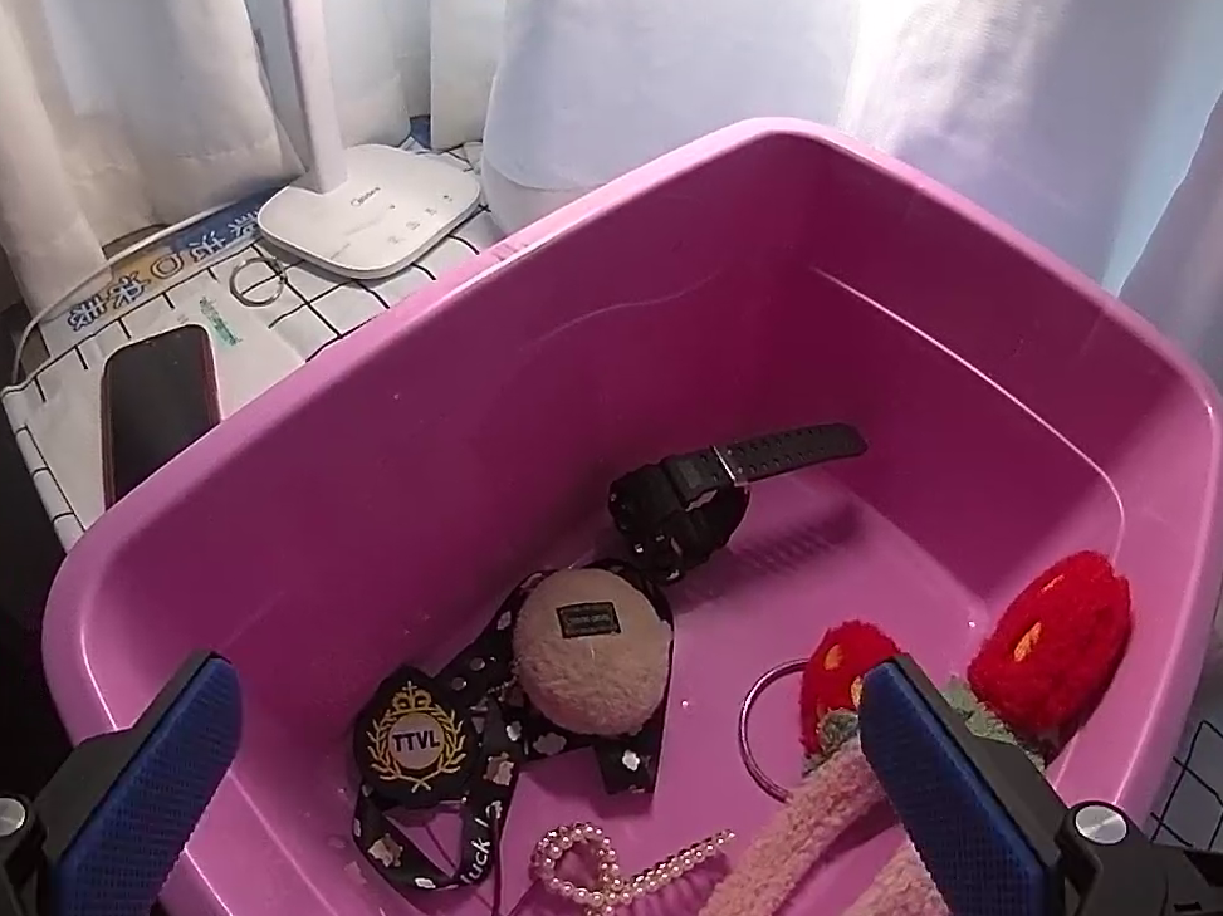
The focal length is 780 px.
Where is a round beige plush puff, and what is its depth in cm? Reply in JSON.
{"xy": [593, 651], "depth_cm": 30.3}
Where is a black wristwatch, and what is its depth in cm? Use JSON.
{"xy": [685, 500], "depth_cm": 33.1}
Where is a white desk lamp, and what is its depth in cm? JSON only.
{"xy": [371, 218], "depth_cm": 53.0}
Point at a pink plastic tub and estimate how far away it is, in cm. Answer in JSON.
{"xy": [1169, 406], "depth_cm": 23.7}
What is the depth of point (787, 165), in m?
0.313
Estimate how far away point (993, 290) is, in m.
0.284
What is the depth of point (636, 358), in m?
0.327
